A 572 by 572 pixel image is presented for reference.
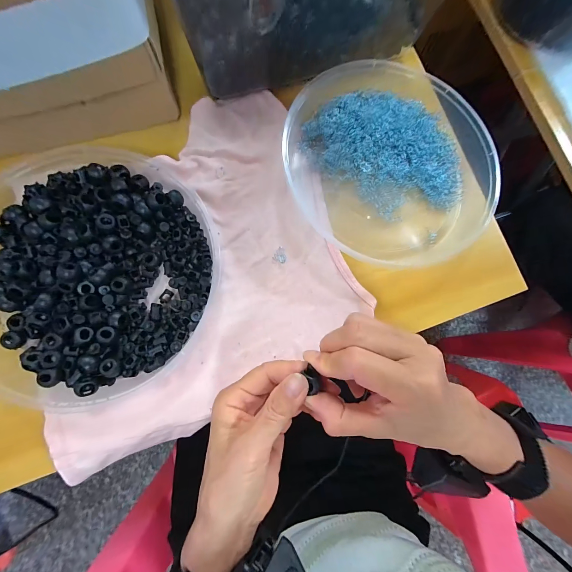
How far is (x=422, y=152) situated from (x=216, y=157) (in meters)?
0.235

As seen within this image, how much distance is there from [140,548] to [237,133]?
515 mm

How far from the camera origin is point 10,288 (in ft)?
0.763

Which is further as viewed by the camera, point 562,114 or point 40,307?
point 562,114

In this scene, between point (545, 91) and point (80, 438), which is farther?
point (545, 91)

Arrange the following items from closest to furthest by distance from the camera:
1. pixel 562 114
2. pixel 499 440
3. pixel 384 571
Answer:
pixel 499 440, pixel 384 571, pixel 562 114

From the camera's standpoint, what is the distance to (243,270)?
10.96 inches

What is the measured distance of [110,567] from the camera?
0.988 feet

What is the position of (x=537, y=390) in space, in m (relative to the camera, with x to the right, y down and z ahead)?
(0.793, 0.329, 0.825)

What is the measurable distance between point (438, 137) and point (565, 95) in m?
0.341

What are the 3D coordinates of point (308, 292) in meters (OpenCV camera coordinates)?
(0.024, 0.007, 0.279)

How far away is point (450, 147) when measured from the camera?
1.015 feet

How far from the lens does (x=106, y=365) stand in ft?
0.778

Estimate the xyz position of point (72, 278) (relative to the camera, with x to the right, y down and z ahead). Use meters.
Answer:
(-0.194, -0.007, 0.238)

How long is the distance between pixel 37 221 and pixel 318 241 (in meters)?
0.264

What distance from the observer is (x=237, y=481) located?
16.9 cm

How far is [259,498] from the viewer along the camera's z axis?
184mm

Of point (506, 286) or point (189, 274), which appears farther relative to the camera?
point (506, 286)

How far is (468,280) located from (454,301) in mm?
28

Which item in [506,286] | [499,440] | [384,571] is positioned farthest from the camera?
[506,286]

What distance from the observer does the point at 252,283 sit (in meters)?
0.277

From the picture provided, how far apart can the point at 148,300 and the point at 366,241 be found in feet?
0.785

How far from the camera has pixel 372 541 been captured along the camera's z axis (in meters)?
0.258
